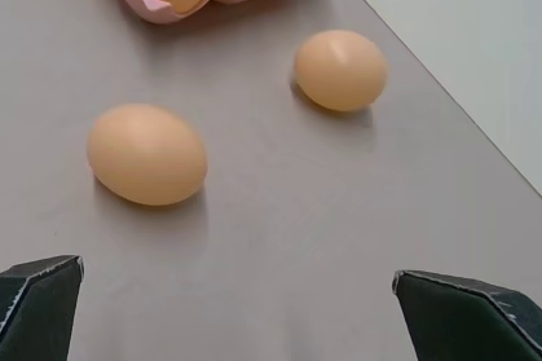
distance camera the tan egg near (340, 70)
No need to be exact.

Its depth is about 0.25 meters.

Not the length, the width: how wide is the tan egg near (340, 70)? No need to be exact.

About 0.05 meters, judging by the image.

